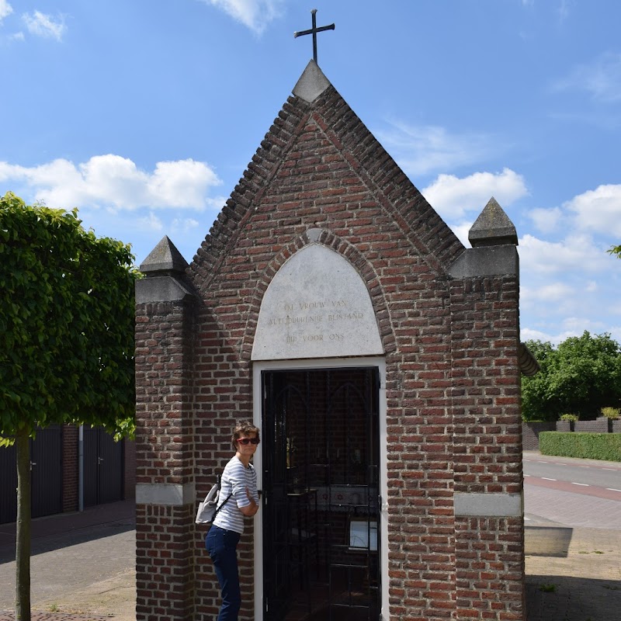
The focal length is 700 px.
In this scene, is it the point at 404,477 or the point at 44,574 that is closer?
the point at 404,477

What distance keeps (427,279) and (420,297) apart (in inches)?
7.3

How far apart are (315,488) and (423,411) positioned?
11.3 ft

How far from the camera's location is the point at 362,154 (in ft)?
23.3

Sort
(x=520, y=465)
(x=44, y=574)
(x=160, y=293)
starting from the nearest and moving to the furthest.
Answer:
(x=520, y=465), (x=160, y=293), (x=44, y=574)

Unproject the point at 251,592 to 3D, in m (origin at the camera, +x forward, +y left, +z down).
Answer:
(7.02, 0.60, 2.84)

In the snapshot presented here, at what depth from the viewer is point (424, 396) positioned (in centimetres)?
655

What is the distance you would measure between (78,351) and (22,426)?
1.07m

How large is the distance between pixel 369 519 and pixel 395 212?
3.11 m

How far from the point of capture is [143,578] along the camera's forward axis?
7320mm

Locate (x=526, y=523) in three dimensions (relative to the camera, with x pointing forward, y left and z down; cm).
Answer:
(1530, -473, 467)

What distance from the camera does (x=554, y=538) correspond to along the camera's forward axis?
44.0ft

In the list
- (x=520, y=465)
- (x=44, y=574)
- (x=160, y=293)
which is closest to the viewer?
(x=520, y=465)

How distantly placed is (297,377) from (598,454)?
30.7 metres

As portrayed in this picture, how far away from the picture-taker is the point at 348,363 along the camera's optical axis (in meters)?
6.92

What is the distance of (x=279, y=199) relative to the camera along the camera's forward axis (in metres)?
7.38

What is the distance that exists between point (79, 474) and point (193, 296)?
1439 centimetres

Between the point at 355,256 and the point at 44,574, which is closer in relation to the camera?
the point at 355,256

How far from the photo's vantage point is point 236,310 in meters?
7.39

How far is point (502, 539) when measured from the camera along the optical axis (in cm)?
612

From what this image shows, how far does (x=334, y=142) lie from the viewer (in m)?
7.25

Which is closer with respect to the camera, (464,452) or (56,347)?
(464,452)

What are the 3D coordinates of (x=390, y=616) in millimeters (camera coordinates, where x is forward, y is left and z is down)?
(6508, -748, 2853)
